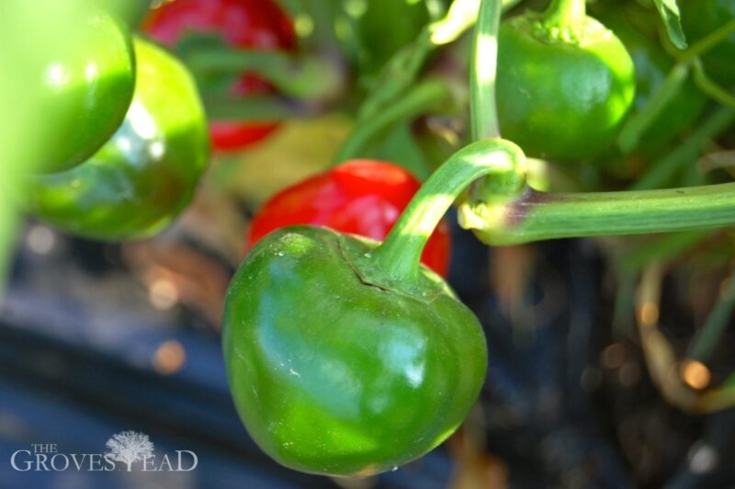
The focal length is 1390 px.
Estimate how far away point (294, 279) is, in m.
0.212
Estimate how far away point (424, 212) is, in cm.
21.0
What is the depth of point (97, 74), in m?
0.210
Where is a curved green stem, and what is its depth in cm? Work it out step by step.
Position in the image: (440, 201)
Opposite edges: (379, 266), (512, 142)
Span in pixels = √((512 - 379)² + (266 - 142)²) = 182 px
Physical span ≈ 2.7 cm
Distance = focal length × physical span / span in pixels = 1390 × 2.7 / 182 = 20.6 cm
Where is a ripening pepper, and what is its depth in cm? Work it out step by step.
Position in the image: (360, 335)
Opposite edges: (269, 454), (501, 140)
Span in pixels = √((501 - 269)² + (454 - 140)²) = 390 px
Physical span ≈ 5.9 cm
Distance = focal length × physical span / span in pixels = 1390 × 5.9 / 390 = 21.0 cm
